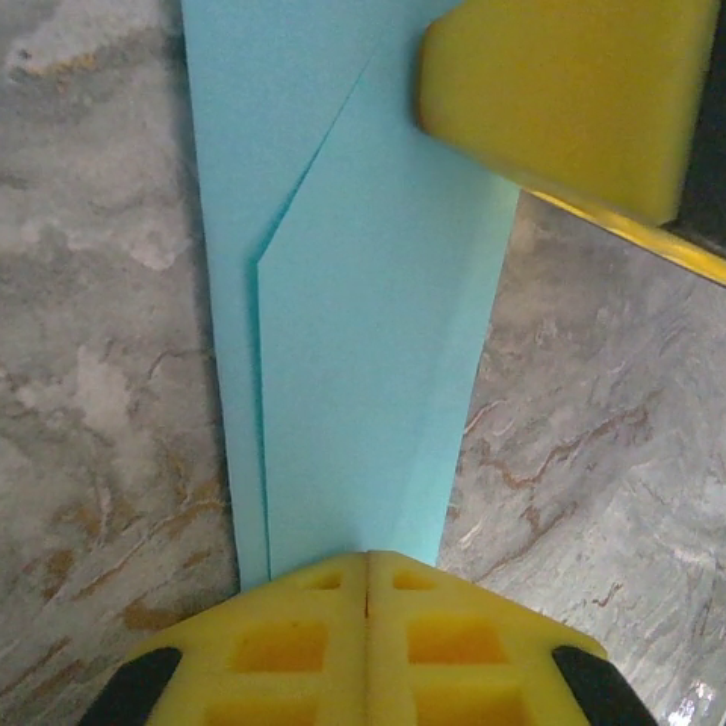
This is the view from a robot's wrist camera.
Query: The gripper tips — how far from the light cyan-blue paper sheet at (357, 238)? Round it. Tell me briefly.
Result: About 0.05 m straight-line.
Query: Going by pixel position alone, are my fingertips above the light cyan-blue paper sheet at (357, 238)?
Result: No.
